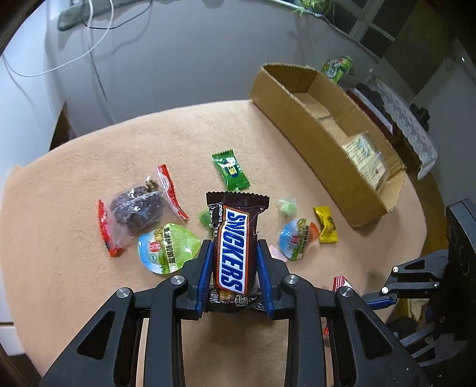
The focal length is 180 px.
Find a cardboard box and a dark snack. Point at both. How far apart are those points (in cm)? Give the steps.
Cardboard box: pixel (308, 92), depth ~ 31.5 cm
Dark snack: pixel (233, 211), depth ~ 11.6 cm
Difference in the image plane ~ 27.6 cm
Depth difference = 31.5 - 11.6 = 19.9 cm
Straight-line distance = sqrt(difference in the image plane**2 + depth difference**2) = sqrt(27.6**2 + 19.9**2) = 34.0 cm
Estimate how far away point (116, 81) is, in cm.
41.0
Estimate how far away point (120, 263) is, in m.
0.130
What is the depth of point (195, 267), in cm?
8.8
